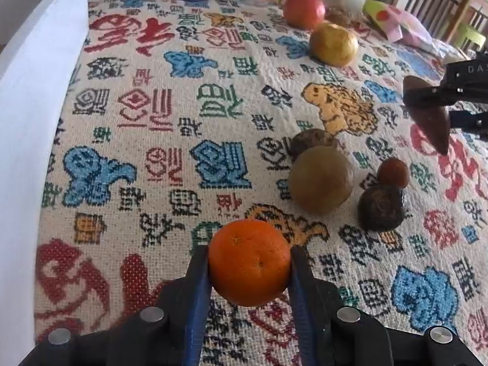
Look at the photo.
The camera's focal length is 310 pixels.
Q: Ignoring how they appear in the image, which is smaller: the red apple at (302, 8) or the dark wrinkled fruit at (381, 211)?
A: the dark wrinkled fruit
Q: Answer farther or closer: relative to the camera, which way must the green-brown round fruit at (322, 175) move to reach the red apple at (302, 8)?
A: farther
Q: is the dark wrinkled fruit at (381, 211) closer to the camera than the yellow apple at (333, 43) or farther? one word please
A: closer
Q: The red apple at (302, 8) stays put; if you carried the dark wrinkled fruit at (381, 211) there, would you move it right or left across the image?
A: left
Q: Based on the photo, is the green-brown round fruit at (322, 175) narrow enough to grip with fingers that open to 8cm?
A: yes
Q: vertically in the picture, does the green-brown round fruit at (322, 175) go down or up to reach the red apple at (302, 8)?
A: up
Q: Toward the dark wrinkled fruit at (381, 211) in the image: is the red apple at (302, 8) moved up or down?
A: down
Q: In image coordinates, must the yellow apple at (333, 43) move up or down to reach the green-brown round fruit at (322, 175)?
A: down
